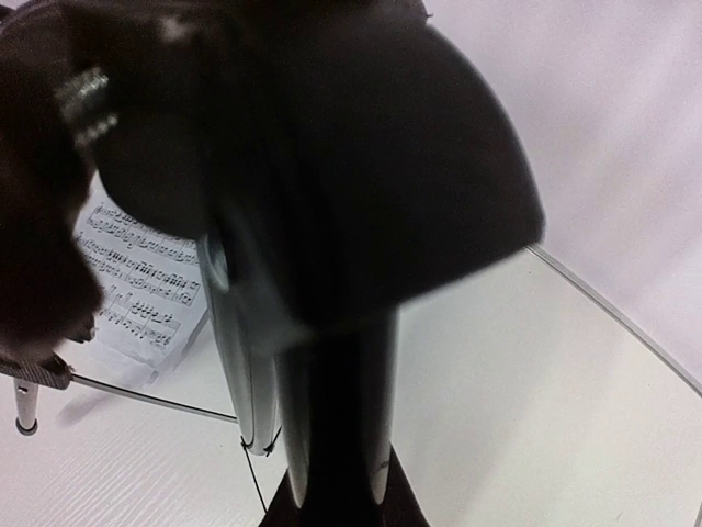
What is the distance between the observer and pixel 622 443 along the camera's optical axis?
11.07 inches

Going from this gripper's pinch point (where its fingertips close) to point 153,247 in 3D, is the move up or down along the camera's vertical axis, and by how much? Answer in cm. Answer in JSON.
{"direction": "up", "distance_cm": 6.9}

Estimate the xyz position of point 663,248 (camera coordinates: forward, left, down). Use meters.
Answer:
(0.294, -0.332, -0.016)

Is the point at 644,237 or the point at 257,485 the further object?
the point at 644,237

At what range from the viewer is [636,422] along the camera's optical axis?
293 mm

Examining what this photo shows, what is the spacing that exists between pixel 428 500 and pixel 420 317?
6.38 inches

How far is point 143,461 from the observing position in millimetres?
246

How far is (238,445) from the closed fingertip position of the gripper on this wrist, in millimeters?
210

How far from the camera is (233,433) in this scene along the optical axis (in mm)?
270

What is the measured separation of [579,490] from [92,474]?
0.428 metres

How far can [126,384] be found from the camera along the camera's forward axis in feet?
0.907

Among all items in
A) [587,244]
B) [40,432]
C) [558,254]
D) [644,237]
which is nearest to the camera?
[40,432]

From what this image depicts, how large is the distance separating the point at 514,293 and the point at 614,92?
222mm

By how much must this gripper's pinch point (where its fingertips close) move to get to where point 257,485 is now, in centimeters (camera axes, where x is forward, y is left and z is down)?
(15.7, 6.6, 11.7)

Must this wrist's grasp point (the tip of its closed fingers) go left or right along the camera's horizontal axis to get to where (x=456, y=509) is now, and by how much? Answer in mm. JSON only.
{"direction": "right", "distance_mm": 92}

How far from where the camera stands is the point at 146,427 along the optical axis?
0.261m

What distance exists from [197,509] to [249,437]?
7.4cm

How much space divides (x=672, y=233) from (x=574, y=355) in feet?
0.539

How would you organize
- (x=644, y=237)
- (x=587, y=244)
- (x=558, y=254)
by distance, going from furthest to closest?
1. (x=558, y=254)
2. (x=587, y=244)
3. (x=644, y=237)

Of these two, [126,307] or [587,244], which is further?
[587,244]

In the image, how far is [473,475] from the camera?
0.266 m

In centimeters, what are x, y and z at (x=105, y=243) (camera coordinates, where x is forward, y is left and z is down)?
(34.7, 25.3, -2.3)

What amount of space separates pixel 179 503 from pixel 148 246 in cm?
24.6

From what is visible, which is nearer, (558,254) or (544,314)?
(544,314)

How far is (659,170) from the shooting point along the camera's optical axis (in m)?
0.255

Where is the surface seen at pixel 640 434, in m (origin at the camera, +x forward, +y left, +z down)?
(0.285, -0.314, 0.180)

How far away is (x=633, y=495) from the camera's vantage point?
0.820 ft
